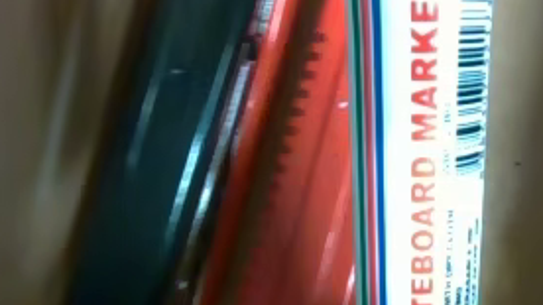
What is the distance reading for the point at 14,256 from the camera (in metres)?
0.135

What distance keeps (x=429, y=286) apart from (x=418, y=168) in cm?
1.3

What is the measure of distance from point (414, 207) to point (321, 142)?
0.195 ft

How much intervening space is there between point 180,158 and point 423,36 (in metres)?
0.088

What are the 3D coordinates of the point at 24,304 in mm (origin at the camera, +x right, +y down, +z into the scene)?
(-49, 31, 139)

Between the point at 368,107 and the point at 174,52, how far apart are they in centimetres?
8.5

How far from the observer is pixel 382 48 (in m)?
0.062

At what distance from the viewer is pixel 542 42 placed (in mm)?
143

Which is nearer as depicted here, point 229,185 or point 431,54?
point 431,54

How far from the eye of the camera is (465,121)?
62 millimetres

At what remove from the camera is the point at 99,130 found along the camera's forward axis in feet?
0.501

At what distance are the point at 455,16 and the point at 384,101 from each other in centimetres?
1.0

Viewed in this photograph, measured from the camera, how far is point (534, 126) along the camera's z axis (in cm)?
14.3

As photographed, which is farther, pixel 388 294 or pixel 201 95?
pixel 201 95

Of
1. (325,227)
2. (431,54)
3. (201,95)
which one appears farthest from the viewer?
(201,95)

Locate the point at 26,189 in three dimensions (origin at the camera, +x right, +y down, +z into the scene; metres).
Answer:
(-0.046, 0.008, 0.135)

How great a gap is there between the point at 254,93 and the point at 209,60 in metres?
0.012

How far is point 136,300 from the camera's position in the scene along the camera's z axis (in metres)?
0.142

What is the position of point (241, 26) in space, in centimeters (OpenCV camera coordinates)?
(-0.6, -2.6, 14.1)

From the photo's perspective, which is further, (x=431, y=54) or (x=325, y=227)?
(x=325, y=227)

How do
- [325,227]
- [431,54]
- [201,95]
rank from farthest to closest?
1. [201,95]
2. [325,227]
3. [431,54]

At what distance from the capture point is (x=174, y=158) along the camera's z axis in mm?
141

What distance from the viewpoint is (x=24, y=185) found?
0.441 feet
